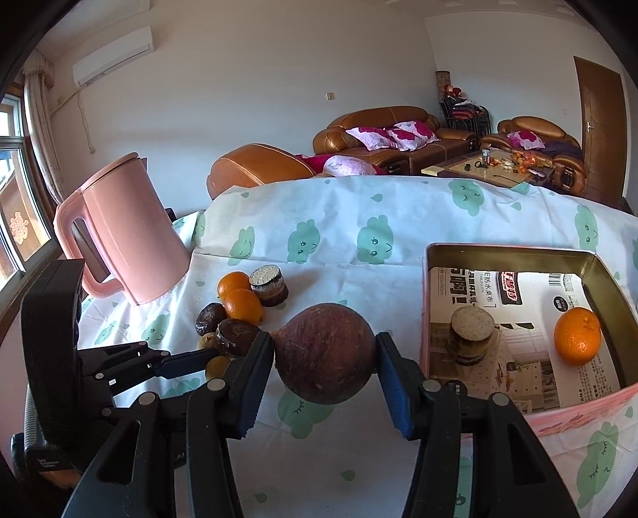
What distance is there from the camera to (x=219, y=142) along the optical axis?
6.176 feet

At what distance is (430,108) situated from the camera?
3.043 metres

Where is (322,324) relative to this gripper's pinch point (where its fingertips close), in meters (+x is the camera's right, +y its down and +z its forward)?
(-0.001, -0.015, -0.026)

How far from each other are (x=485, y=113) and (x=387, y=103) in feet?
5.671

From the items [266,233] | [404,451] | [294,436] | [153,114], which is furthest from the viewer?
[153,114]

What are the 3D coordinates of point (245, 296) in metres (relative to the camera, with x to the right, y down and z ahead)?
(-0.073, 0.021, 0.226)

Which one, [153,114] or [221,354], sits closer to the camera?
[221,354]

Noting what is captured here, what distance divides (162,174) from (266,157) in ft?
4.222

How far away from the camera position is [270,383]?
0.574 feet

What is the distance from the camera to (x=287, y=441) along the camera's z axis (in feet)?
0.440

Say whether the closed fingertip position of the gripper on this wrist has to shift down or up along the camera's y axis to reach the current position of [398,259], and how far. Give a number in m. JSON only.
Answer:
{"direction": "up", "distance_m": 0.053}

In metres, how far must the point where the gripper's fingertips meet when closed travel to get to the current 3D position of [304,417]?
0.065

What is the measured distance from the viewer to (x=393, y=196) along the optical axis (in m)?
0.273

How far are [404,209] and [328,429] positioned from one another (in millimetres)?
236

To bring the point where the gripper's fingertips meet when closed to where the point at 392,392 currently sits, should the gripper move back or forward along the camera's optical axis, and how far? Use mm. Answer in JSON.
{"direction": "back", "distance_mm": 48}

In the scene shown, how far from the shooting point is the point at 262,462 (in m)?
0.123

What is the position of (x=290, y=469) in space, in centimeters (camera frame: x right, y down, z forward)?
(-2.0, 12.2, 11.7)

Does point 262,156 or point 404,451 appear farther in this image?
point 262,156

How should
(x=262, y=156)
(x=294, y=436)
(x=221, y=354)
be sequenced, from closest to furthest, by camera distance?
1. (x=294, y=436)
2. (x=221, y=354)
3. (x=262, y=156)

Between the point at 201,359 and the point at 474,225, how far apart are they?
297 mm

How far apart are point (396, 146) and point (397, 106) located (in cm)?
106.7

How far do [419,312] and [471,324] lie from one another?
0.061 m

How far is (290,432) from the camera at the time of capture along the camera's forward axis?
139mm

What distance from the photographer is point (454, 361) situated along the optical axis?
0.151 m

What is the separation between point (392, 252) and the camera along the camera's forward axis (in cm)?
26.2

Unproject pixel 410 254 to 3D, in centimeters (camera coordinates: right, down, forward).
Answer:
(9.6, -2.2, 25.4)

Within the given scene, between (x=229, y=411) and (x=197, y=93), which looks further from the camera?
(x=197, y=93)
